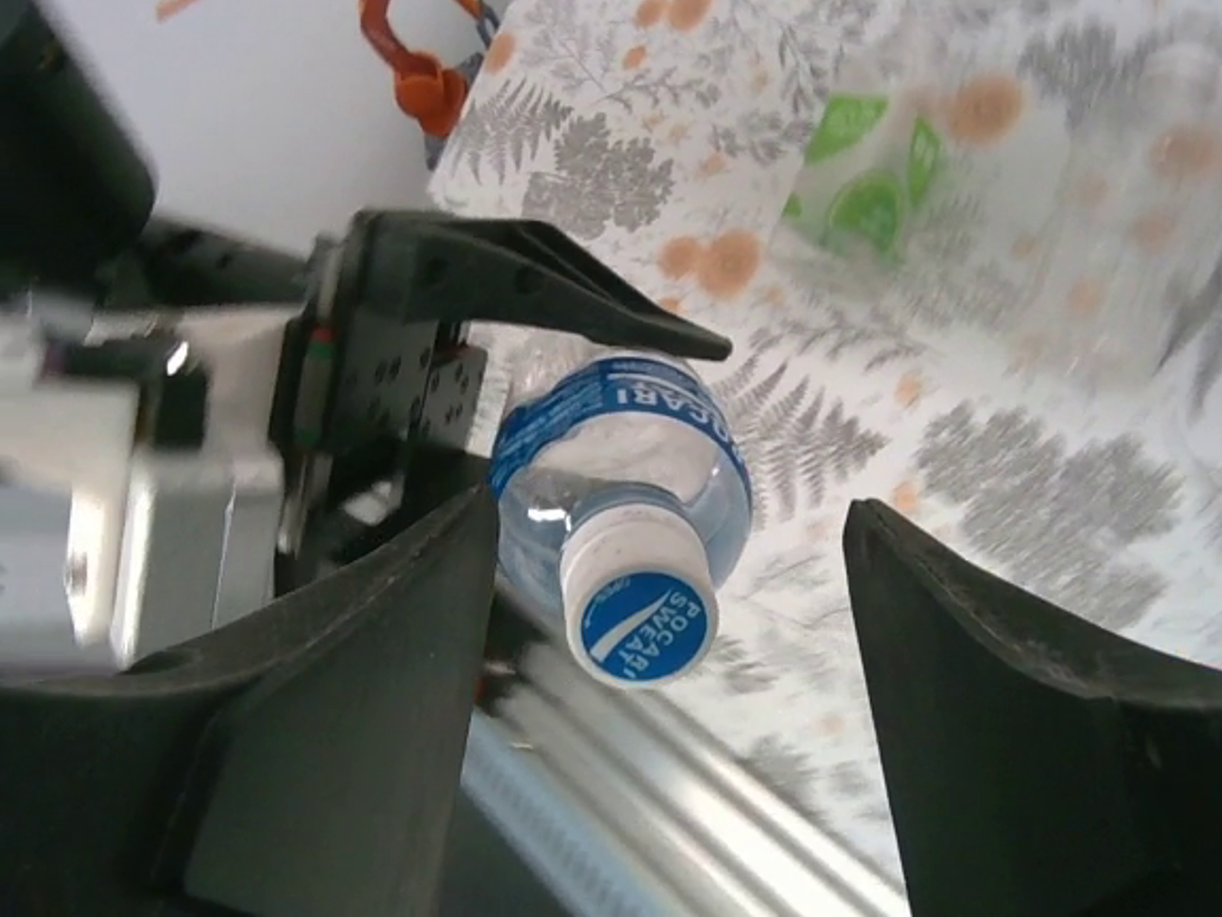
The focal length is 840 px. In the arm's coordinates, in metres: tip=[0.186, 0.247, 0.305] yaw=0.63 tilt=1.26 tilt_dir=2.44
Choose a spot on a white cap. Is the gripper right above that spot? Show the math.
White cap: pixel (641, 595)
Where the gripper would land: (1073, 607)
Error right in the picture: about -0.010 m
Error up in the picture: about -0.014 m
Picture right, in the arm's axes = (cos(yaw), sin(yaw)) = (cos(0.63), sin(0.63)) = (0.808, 0.589)
Picture up, in the arm's axes = (-sin(yaw), cos(yaw)) = (-0.589, 0.808)
Move = error right * picture right + error up * picture up = -0.010 * (0.808, 0.589) + (-0.014) * (-0.589, 0.808) = (0.000, -0.017) m
Target = tip + move = (0.186, 0.247) + (0.000, -0.017) = (0.186, 0.230) m
Distance to move = sqrt(0.000^2 + (-0.017)^2) = 0.017 m
Lined up (within 0.02 m)? 0.017 < 0.02, so yes
